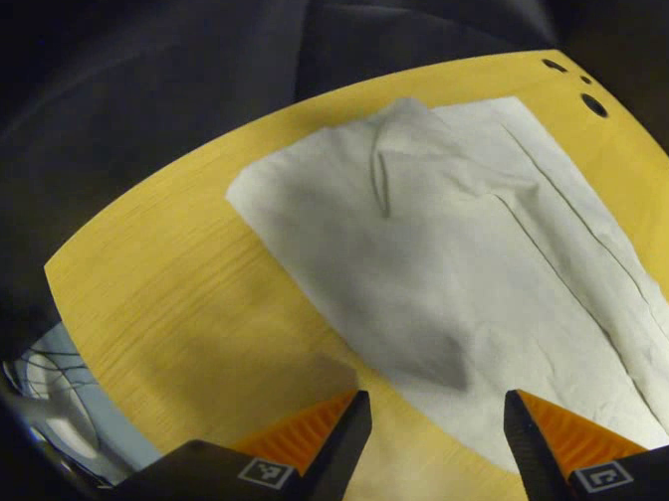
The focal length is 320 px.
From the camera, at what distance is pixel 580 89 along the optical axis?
1.115ft

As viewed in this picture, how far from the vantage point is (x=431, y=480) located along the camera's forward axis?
0.445ft

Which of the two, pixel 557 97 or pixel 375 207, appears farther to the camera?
pixel 557 97

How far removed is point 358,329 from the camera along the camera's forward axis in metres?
0.17

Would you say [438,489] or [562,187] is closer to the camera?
[438,489]

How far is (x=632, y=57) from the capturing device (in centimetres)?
25.6

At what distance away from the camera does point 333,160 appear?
0.21m

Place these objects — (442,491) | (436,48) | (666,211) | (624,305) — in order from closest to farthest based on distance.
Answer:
(442,491), (624,305), (666,211), (436,48)

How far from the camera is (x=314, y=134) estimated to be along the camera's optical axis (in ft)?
0.72

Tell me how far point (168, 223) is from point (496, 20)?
0.64 metres

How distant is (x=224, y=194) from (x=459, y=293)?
0.546 feet

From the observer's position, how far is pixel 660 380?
0.15 metres

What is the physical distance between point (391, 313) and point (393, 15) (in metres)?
0.56

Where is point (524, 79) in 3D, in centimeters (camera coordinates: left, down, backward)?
(-22.7, -26.8, -31.0)

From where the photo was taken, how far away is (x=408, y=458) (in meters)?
0.14

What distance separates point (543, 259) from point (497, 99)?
20.7 centimetres

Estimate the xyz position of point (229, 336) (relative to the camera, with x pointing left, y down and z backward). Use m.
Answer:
(0.061, 0.052, -0.166)

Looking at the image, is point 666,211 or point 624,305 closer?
point 624,305

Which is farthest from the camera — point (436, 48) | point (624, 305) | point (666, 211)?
point (436, 48)

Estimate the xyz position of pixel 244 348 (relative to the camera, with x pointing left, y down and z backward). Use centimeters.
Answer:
(5.3, 5.9, -16.4)

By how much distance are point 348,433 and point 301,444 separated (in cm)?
2.2

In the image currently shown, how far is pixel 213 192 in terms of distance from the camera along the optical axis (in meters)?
0.20

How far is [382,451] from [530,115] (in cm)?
37.1
